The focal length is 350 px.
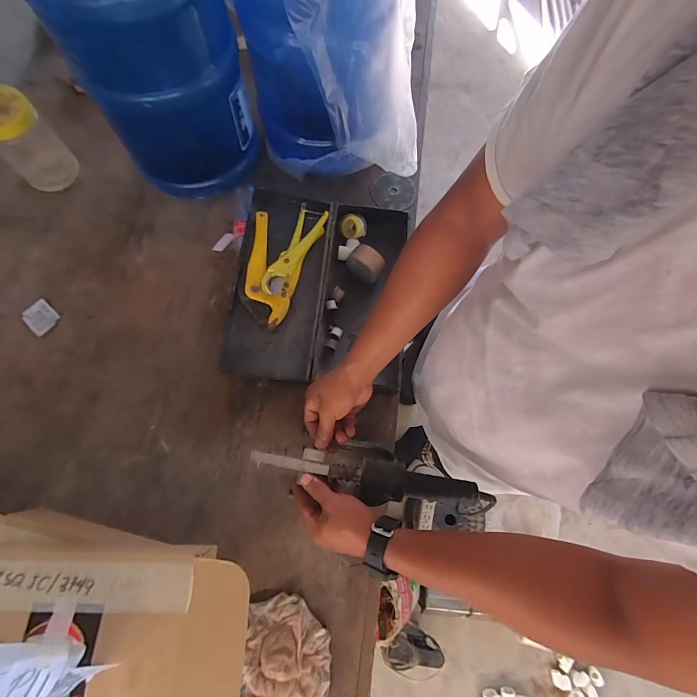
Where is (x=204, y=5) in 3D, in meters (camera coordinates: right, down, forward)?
(-0.199, -0.472, 0.489)

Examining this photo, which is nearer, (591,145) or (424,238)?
(591,145)

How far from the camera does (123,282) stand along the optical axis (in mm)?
693

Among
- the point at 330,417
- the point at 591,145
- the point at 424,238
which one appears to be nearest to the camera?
the point at 591,145

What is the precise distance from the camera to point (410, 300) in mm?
458

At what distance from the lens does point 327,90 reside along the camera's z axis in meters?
0.573

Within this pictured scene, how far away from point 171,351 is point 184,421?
0.135 metres

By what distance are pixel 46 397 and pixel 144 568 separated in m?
0.395

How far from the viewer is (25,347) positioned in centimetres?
64.7

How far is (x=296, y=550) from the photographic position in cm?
56.3

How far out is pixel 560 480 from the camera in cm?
31.4

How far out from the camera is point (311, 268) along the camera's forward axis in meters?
0.670

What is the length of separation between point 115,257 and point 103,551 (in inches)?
21.00

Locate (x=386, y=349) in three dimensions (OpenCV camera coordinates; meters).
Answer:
(0.053, 0.001, 0.487)

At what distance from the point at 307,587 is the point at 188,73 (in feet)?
2.674

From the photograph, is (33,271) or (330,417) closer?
(330,417)

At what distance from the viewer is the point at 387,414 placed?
2.082ft

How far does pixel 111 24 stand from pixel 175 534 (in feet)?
2.321

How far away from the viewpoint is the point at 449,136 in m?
1.811

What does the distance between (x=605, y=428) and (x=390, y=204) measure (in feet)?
2.149

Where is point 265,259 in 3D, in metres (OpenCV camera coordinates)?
(-0.153, -0.163, 0.654)

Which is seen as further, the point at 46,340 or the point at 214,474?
the point at 46,340

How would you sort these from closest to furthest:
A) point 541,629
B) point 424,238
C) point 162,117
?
point 541,629, point 424,238, point 162,117
